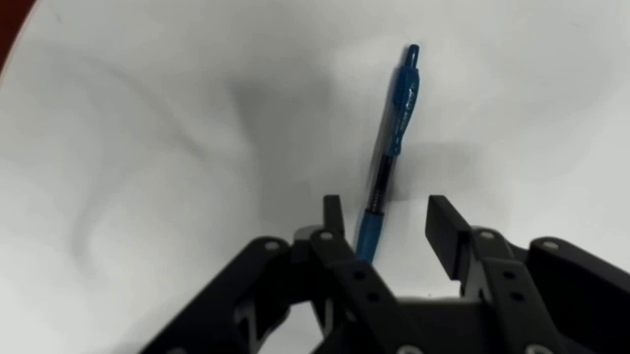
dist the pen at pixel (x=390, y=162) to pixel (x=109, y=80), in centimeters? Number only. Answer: 14.7
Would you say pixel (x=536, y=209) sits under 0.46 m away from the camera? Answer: Yes.
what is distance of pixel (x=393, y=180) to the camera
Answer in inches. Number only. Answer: 7.7
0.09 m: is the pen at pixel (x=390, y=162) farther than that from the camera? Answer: Yes.
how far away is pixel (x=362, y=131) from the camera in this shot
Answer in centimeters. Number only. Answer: 18.9
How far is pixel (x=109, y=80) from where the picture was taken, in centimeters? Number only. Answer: 18.0
